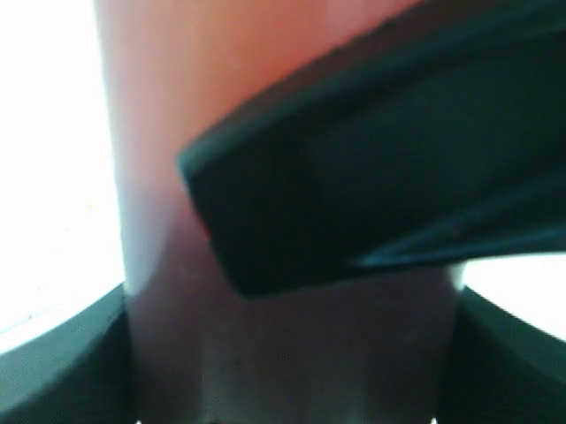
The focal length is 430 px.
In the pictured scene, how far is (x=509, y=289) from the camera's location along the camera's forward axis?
0.446 metres

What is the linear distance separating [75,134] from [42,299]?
0.539 ft

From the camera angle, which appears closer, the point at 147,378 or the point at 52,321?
the point at 147,378

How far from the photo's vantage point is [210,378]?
3.17 inches

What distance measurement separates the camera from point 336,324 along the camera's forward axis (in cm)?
7.4

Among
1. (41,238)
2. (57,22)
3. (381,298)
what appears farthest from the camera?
(41,238)

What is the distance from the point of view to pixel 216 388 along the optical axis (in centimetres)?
8.1

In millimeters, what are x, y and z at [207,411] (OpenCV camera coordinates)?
(-14, 42, 84)

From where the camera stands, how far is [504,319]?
84mm

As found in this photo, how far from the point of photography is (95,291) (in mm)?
465

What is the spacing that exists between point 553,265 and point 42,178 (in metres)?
0.515

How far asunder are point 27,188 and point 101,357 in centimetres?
34.5

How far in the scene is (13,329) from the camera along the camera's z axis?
1.342 ft

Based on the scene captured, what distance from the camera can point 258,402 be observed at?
0.081 m

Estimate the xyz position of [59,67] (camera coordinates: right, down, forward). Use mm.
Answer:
(-178, -101, 353)

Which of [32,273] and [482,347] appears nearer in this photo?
[482,347]

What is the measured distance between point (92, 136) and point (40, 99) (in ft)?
0.185

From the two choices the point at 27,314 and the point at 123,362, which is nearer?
the point at 123,362

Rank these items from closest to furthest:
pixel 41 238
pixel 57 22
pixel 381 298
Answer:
pixel 381 298
pixel 57 22
pixel 41 238

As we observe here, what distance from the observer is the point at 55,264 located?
41.8 centimetres

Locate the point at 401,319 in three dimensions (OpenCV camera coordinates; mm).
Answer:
(21, 22, 77)

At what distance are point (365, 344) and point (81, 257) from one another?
420 millimetres
